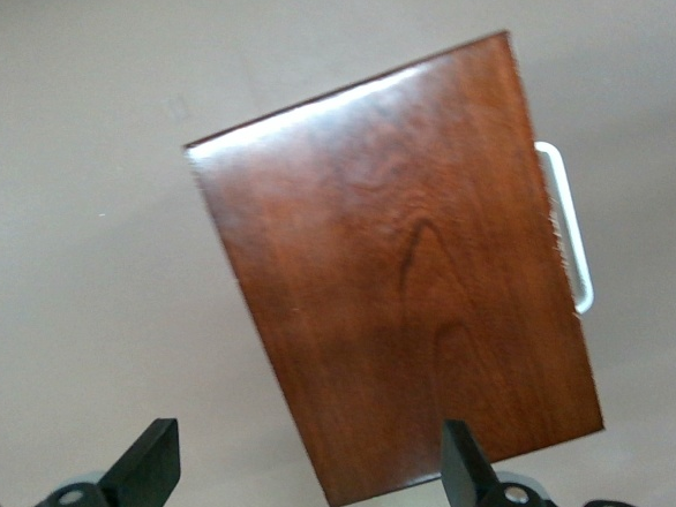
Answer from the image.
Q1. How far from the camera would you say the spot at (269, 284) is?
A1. around 36.2 cm

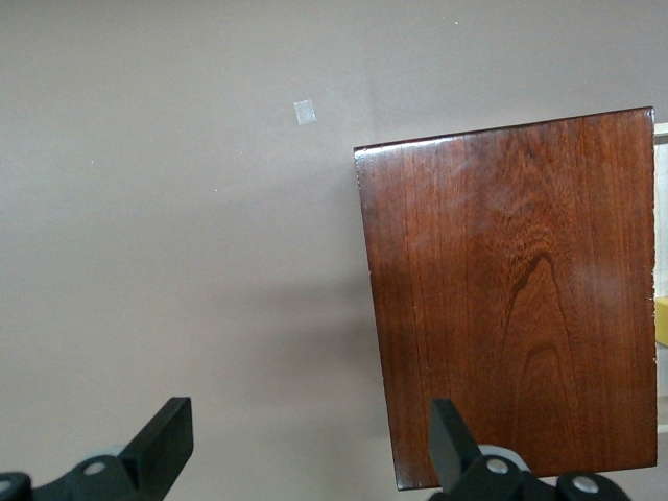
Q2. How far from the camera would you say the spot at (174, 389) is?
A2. around 62.7 cm

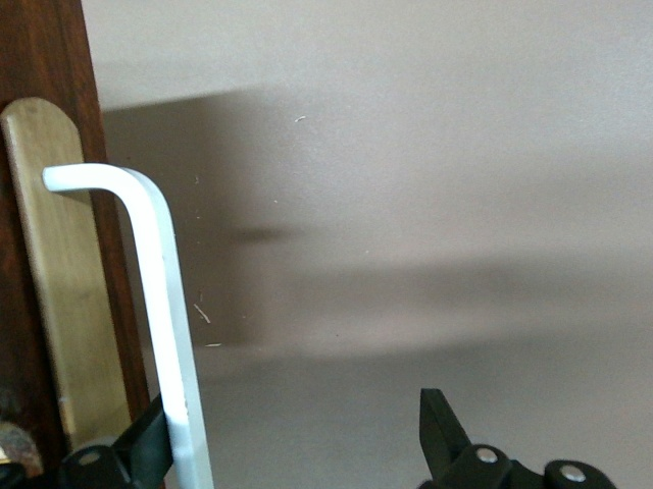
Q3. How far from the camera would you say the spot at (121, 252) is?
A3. around 15.6 cm

